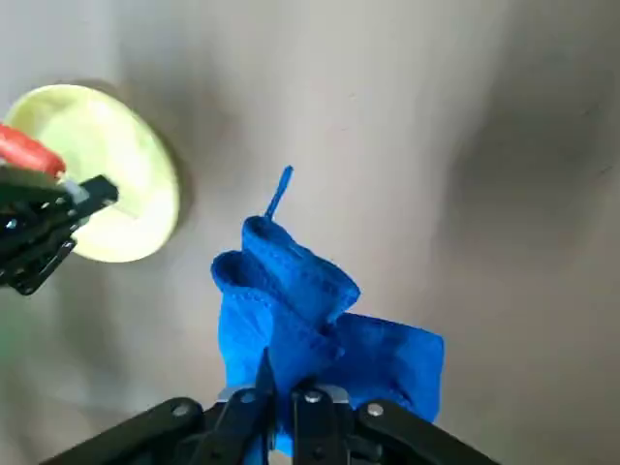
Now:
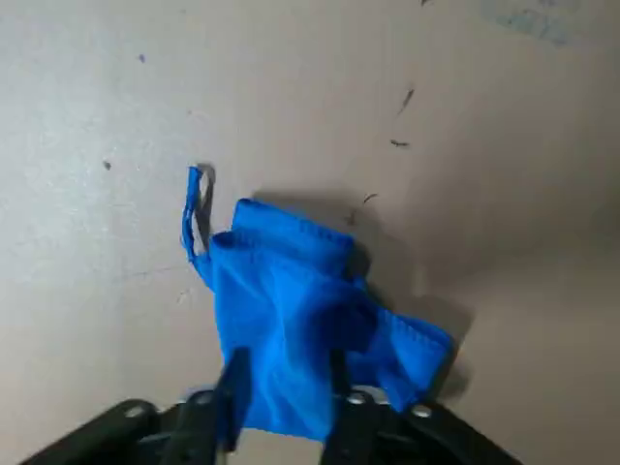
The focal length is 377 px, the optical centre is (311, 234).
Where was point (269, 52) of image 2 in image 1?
out of view
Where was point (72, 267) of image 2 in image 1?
[427, 153]
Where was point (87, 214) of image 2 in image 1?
[451, 111]
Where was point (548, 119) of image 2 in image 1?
out of view
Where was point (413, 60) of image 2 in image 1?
out of view
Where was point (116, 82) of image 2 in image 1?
[499, 17]
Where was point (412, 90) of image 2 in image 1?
out of view
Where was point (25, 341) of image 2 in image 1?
[372, 215]
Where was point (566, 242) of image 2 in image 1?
out of view
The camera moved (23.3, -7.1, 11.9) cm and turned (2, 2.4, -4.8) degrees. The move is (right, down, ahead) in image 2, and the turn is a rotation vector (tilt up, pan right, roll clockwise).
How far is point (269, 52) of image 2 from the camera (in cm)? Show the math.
In image 1: out of view, so can't triangulate
Depth ≈ 15.8 cm
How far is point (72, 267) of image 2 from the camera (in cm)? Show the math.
In image 1: (427, 153)
Lens distortion: small
Without the rotation = (427, 153) rotated by (-2, -2.4, 4.8) degrees = (415, 177)
Shift in x = 415 - 72 = 343 px
Pixels from centre = 415 - 311 = 104 px
Depth = (focal length · move right - pixels from centre · move ahead) / shift = (377 · 23.3 - 104 · 11.9) / 343 = (8784.1 - 1237.6) / 343 = 7546.5 / 343 = 22.0 cm
